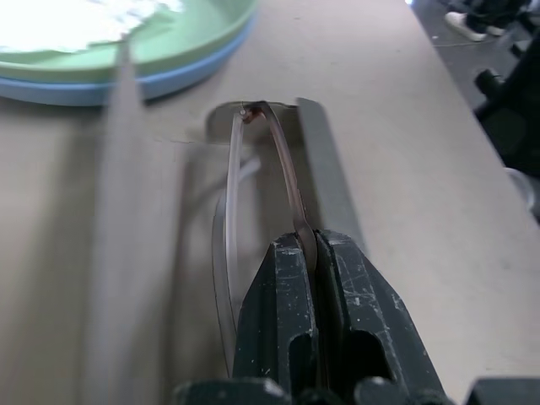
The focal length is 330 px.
Q1. how far away is the light blue plate at column 173, row 81 from the camera in this shot
A1. approx. 15.9 centimeters

Q2. The light blue plate at column 173, row 81 from the surface at column 24, row 220, distance?
A2. approx. 8.8 centimeters

Q3. What's the 3D distance the surface at column 202, row 128 to the surface at column 201, row 98?
A3. approx. 2.0 centimeters

Q4. Say the depth of the surface at column 24, row 220.
A4. approx. 12.7 centimeters

